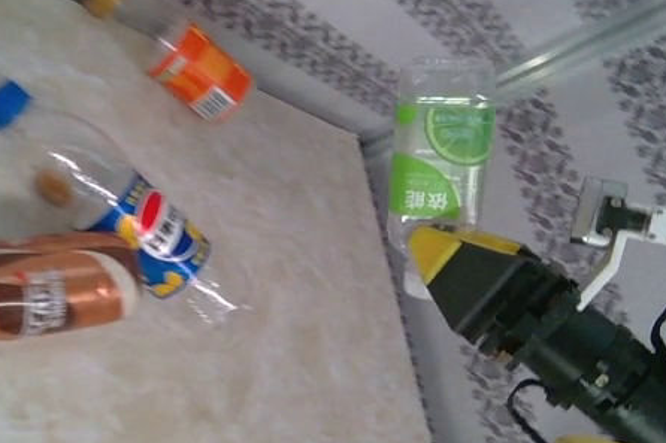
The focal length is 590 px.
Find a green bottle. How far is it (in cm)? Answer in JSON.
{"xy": [444, 160], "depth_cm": 35.9}
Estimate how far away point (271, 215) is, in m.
0.609
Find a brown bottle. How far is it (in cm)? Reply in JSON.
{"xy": [5, 308], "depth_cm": 30.5}
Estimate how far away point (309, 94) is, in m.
0.742
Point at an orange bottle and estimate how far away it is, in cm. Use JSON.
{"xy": [200, 70], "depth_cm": 50.6}
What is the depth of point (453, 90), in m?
0.349
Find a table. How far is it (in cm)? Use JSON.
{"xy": [272, 407], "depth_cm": 51.7}
